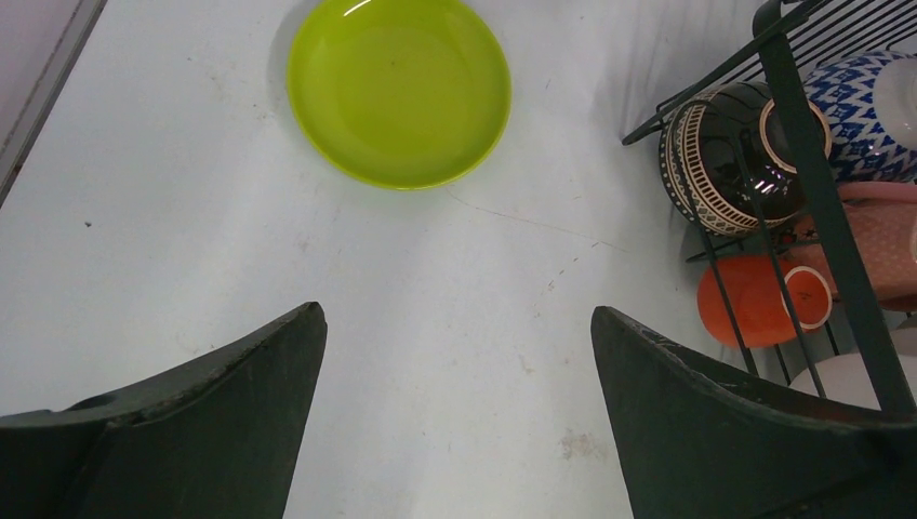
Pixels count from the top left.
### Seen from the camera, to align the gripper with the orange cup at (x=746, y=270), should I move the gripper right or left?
Right

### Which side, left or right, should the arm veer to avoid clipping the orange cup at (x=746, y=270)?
Left

